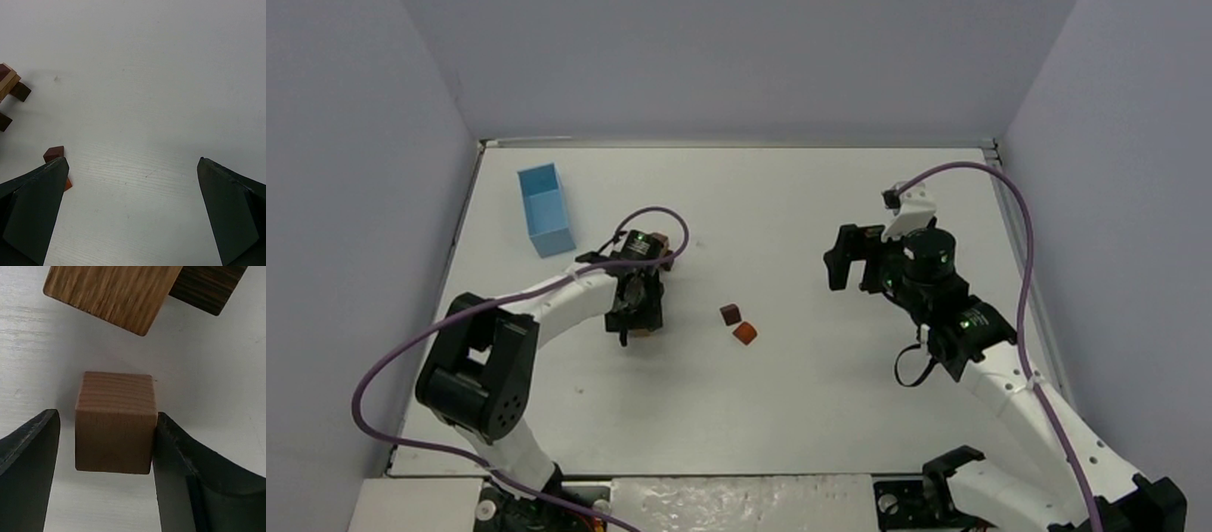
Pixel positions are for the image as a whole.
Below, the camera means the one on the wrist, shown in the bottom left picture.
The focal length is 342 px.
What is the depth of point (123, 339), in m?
0.140
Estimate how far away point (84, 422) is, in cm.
12.4
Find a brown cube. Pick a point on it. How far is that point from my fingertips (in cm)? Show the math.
Where the fingertips would meet: at (104, 418), depth ≈ 14.9 cm
Brown cube: at (114, 422), depth ≈ 12.4 cm
Ahead = object depth − fingertip depth = 12.4 − 14.9 = -2.5 cm
Right of the fingertips ≈ 0.5 cm
Down from the fingertips ≈ -0.1 cm
Straight-line distance = √(ahead² + right² + down²) = √((-2.5)² + 0.5² + (-0.1)²) = 2.6 cm
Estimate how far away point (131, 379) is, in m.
0.143
